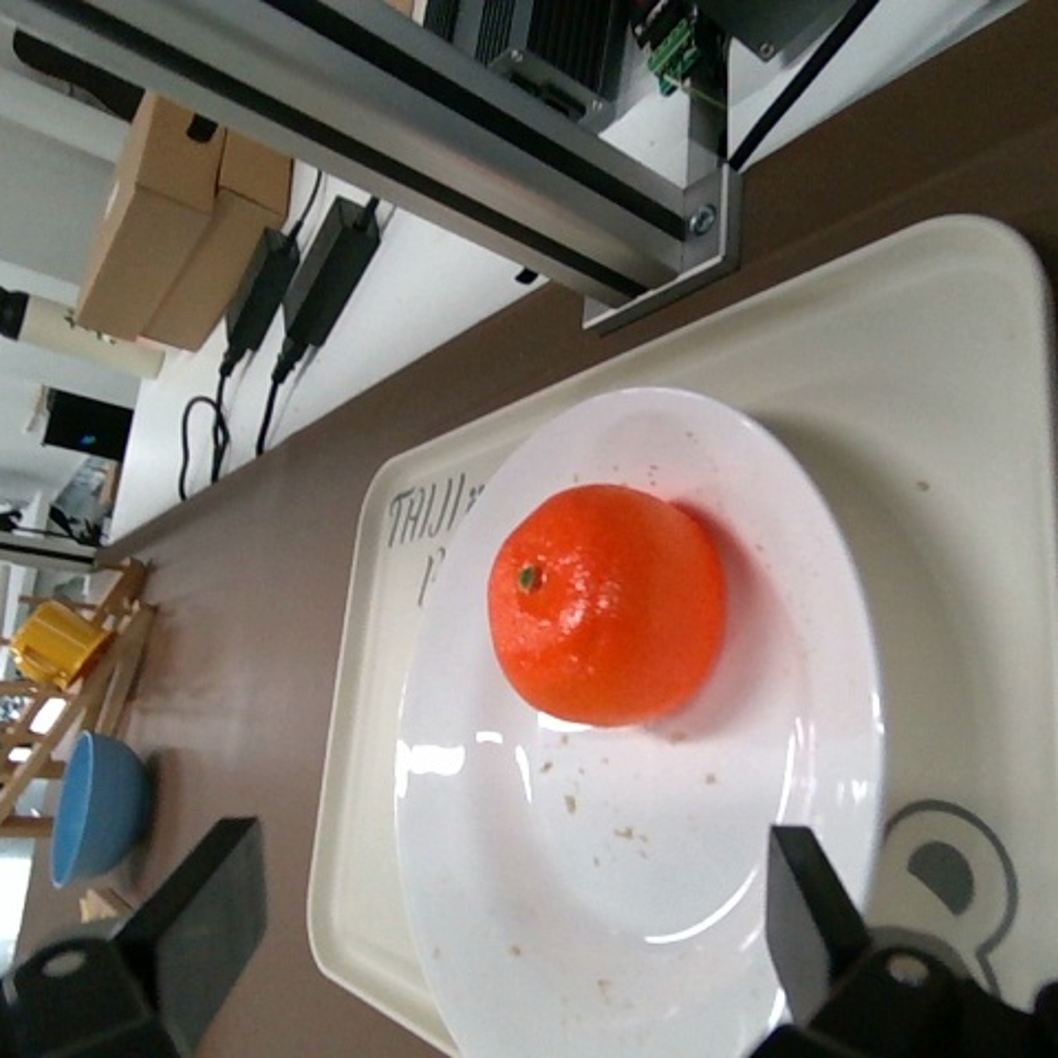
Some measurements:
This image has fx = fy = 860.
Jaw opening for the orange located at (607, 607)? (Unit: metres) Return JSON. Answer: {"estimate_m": 0.073}
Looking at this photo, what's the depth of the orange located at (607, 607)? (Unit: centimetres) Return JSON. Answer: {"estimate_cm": 23.9}
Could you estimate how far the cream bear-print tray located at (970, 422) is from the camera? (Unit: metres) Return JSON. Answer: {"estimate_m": 0.223}
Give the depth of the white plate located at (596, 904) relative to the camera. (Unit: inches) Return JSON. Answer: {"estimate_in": 11.5}
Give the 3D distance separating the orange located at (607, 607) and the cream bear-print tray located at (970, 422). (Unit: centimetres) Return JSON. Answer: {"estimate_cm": 10.8}
